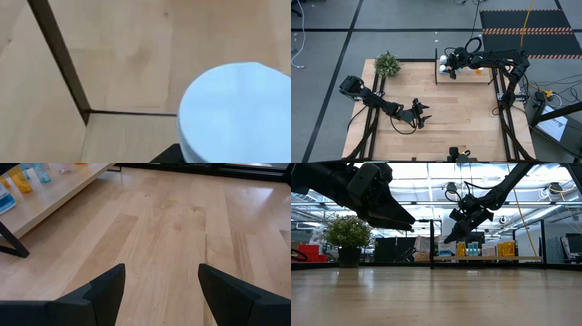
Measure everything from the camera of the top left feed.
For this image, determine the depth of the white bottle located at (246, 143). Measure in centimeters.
7.4cm

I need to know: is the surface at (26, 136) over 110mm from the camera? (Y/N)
Y

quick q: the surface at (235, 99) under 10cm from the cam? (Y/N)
Y

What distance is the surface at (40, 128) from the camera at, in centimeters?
23.7cm

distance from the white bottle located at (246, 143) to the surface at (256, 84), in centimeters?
2.0cm

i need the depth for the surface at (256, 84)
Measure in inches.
3.3in

